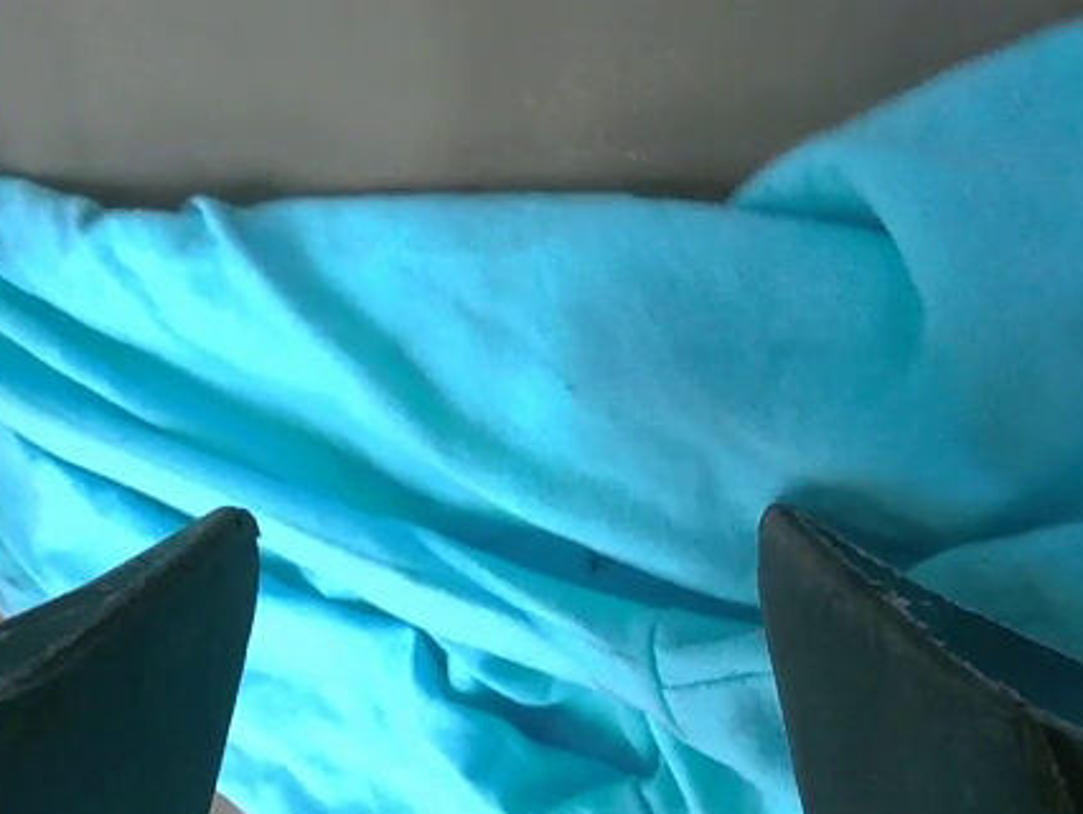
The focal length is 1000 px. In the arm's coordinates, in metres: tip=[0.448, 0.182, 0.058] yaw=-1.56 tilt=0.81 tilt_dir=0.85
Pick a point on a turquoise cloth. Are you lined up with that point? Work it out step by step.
Turquoise cloth: at (1015, 326)
Where the gripper would land if lowered vertically: (592, 475)
Gap right in the picture ≈ 0.060 m
Gap up in the picture ≈ 0.037 m
Picture right, in the arm's axes = (cos(yaw), sin(yaw)) = (cos(-1.56), sin(-1.56)) = (0.011, -1.000)
Picture up, in the arm's axes = (-sin(yaw), cos(yaw)) = (1.000, 0.011)
Move = gap right × picture right + gap up × picture up = 0.060 × (0.011, -1.000) + 0.037 × (1.000, 0.011) = (0.038, -0.060) m
Target = tip + move = (0.448, 0.182) + (0.038, -0.060) = (0.486, 0.122) m
Length of the move = √(0.038² + (-0.060)²) = 0.071 m
Lined up (within 0.02 m)? 0.071 ≥ 0.02, so no
